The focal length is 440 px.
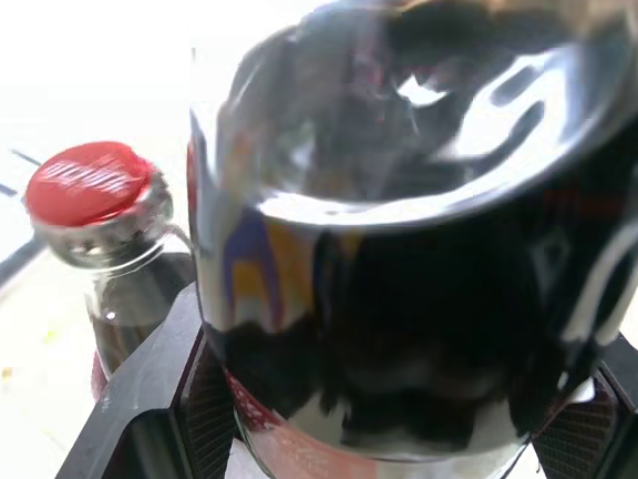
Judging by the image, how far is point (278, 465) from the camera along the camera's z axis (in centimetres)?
7.1

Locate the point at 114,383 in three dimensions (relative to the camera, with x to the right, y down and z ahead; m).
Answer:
(-0.030, 0.021, 0.064)

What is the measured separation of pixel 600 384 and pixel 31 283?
1.012 ft

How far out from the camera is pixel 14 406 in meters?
0.232

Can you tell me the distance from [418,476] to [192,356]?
0.037m

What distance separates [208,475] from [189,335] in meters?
0.023

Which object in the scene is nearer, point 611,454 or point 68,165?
point 611,454

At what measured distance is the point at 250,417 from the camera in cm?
6.9

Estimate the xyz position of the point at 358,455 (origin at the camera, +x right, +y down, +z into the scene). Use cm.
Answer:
(0.5, 3.0, 5.9)

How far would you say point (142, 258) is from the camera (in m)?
0.100

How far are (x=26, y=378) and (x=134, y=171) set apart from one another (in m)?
0.210

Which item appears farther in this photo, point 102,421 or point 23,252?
point 23,252

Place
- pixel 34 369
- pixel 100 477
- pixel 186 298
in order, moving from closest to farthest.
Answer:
pixel 100 477 → pixel 186 298 → pixel 34 369

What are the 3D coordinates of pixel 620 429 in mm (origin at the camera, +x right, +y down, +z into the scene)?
(42, 27, 59)

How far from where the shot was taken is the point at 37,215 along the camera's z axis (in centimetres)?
8.9

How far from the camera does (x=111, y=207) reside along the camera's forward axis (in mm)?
88

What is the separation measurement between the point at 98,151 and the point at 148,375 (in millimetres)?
58

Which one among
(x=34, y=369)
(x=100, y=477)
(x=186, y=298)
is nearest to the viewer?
(x=100, y=477)

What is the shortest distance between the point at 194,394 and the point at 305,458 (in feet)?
0.062

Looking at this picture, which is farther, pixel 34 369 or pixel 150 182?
pixel 34 369

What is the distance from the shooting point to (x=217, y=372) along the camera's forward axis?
7.1 centimetres

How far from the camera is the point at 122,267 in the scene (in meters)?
0.098

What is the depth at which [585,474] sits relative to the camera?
0.064 m
